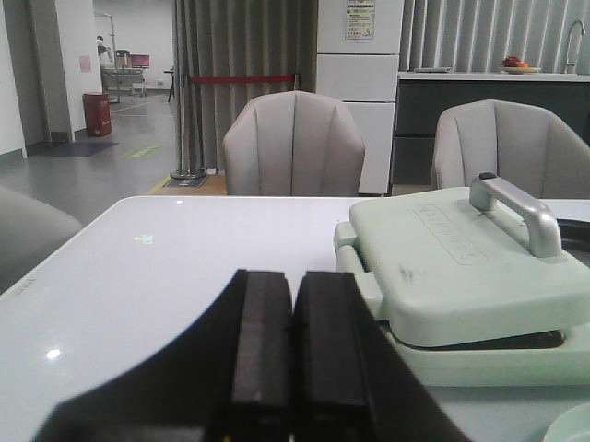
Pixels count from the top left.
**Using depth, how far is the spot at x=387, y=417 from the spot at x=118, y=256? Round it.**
around 65 centimetres

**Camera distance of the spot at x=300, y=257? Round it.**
around 66 centimetres

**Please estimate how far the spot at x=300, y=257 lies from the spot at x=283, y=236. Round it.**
around 8 centimetres

